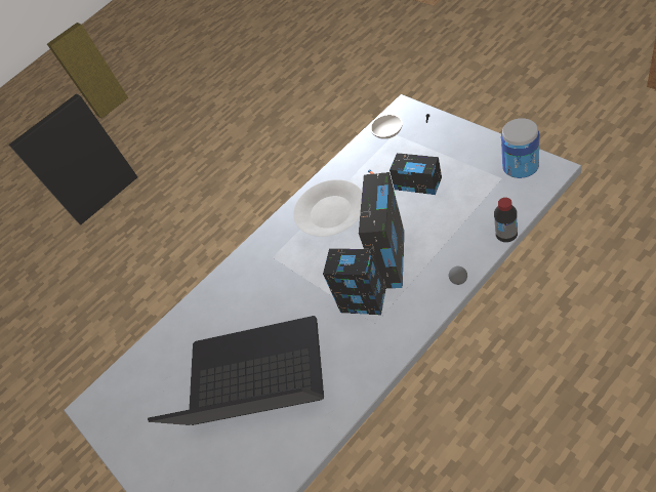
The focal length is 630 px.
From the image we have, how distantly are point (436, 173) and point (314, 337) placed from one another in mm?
525

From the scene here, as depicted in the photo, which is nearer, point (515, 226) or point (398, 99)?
point (515, 226)

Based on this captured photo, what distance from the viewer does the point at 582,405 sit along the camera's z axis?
1971mm

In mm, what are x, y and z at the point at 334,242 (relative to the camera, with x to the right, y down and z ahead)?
(17, -9, 1613)

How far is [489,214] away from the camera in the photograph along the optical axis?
5.058ft

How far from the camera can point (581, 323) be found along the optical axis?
213.6 centimetres

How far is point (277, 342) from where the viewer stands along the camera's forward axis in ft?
4.784

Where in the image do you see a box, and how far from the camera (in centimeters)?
(382, 228), 131.6 centimeters

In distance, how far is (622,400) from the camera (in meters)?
1.951

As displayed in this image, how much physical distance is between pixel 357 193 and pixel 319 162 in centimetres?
130.1

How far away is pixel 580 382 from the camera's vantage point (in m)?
2.015

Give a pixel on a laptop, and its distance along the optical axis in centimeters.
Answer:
(252, 372), 142.5 centimeters

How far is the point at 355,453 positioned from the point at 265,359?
78.8 cm

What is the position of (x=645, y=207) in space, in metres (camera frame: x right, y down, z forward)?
(1.186, -0.144, 2.348)

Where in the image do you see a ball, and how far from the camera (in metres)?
(457, 275), 1.413 metres

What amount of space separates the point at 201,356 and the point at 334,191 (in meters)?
0.567

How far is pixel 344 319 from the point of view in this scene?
1.465 meters

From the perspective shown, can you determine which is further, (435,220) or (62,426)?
(62,426)

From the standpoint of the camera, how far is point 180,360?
4.960 feet

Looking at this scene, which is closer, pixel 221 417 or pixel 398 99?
pixel 221 417
